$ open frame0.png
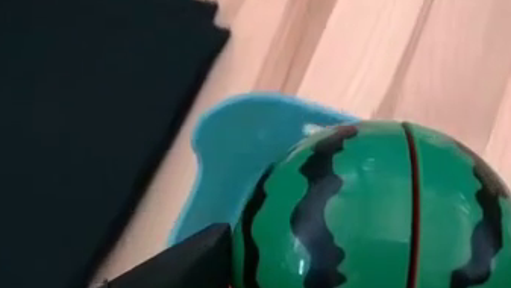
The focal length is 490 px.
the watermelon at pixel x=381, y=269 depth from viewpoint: 7.6 cm
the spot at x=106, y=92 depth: 24.8 cm
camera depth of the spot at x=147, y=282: 7.6 cm
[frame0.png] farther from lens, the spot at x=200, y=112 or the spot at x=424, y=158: the spot at x=200, y=112
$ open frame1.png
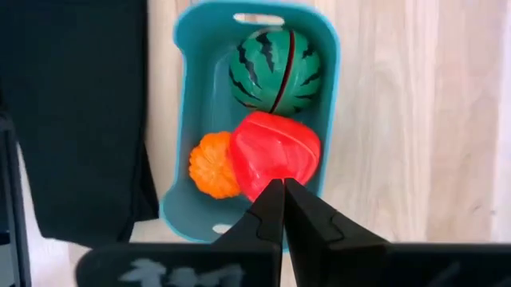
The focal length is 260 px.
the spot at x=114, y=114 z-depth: 21.6 cm
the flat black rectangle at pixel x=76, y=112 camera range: 22.1 cm
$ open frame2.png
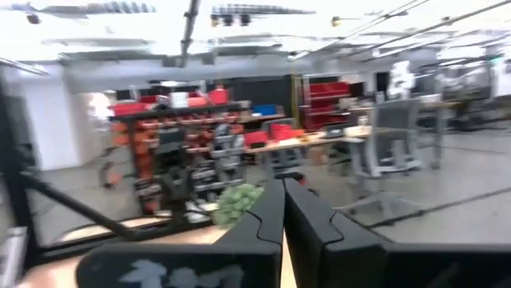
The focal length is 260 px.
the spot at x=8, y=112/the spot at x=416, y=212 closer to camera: the spot at x=8, y=112
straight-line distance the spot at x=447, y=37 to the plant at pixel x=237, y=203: 567.5 cm
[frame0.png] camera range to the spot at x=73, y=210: 23.2 cm
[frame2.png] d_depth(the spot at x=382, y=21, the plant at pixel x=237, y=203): 370.7 cm
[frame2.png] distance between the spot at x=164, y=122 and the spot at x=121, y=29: 237.3 cm
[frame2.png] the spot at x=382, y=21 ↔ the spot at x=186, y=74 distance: 347.8 cm
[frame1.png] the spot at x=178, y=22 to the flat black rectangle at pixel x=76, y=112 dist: 13.0 cm
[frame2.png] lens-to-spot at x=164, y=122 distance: 217.0 cm
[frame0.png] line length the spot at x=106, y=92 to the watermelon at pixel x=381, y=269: 19.9 cm
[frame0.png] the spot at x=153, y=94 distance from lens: 24.4 cm
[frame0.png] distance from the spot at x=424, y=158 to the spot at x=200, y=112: 17.2 cm
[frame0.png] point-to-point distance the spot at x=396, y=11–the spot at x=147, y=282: 20.7 cm
